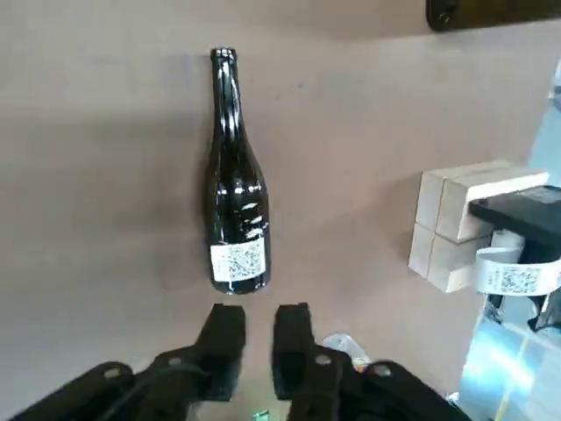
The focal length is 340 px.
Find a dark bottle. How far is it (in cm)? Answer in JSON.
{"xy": [236, 210], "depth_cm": 40.0}
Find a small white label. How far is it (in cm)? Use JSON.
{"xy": [237, 262], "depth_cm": 41.7}
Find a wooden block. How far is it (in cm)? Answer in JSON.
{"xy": [479, 232], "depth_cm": 56.5}
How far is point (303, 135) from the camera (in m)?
0.486
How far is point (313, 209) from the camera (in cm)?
53.9
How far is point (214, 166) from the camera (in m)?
0.402
